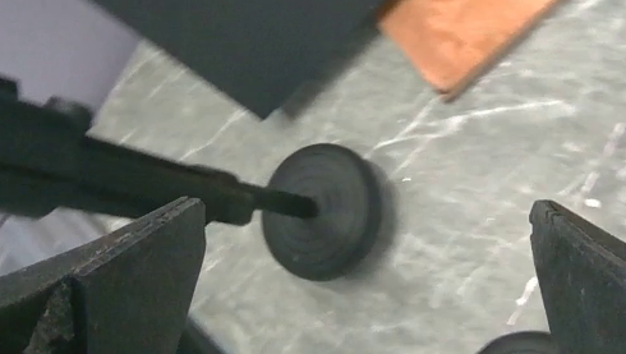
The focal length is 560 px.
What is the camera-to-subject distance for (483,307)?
0.390 metres

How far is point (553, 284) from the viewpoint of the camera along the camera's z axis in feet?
0.404

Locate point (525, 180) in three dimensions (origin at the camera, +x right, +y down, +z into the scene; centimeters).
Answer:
(15.6, 0.3, 39.2)

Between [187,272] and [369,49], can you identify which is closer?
[187,272]

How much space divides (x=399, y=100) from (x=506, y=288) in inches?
6.93

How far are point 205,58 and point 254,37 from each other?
4.2 centimetres

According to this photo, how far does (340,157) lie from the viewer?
448 millimetres

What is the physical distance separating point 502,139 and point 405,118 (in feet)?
0.279

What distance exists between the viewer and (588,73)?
382 mm

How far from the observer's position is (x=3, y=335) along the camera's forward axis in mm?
80

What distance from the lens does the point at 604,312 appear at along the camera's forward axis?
0.307 ft

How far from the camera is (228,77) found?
0.462 m

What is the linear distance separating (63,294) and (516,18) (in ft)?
1.306

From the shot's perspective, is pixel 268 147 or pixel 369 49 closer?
pixel 369 49

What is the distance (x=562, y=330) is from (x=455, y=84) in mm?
332

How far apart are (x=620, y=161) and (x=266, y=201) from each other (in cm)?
24.6

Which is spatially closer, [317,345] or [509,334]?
[509,334]

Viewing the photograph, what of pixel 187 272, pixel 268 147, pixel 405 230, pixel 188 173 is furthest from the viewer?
pixel 268 147

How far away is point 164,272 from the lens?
0.427 feet

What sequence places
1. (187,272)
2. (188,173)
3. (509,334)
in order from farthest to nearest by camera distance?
(509,334), (188,173), (187,272)

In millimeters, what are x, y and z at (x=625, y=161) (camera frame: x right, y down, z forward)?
(215, -10, 358)

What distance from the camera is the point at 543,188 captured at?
0.384 m

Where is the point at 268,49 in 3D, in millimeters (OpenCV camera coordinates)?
(-35, -105, 457)
